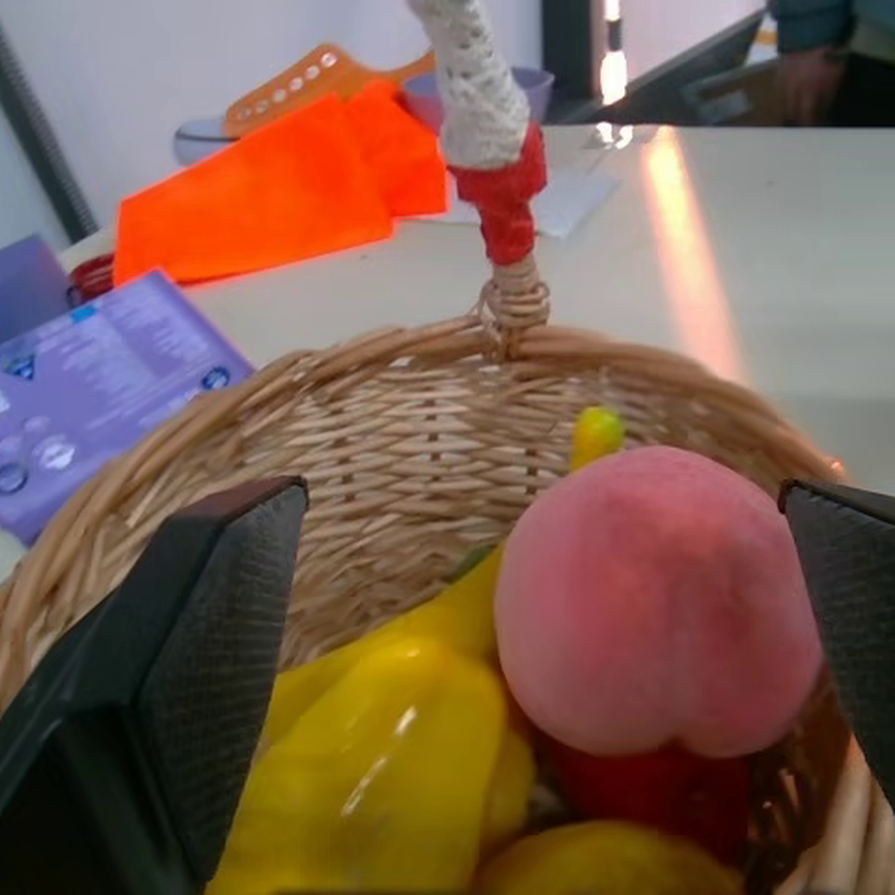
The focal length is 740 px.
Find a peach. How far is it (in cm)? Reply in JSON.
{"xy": [657, 603], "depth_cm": 13.6}
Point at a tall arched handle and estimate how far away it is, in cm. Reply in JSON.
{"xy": [485, 112], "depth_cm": 17.4}
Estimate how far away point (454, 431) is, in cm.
24.5
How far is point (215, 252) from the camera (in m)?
0.561
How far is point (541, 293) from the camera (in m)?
0.215
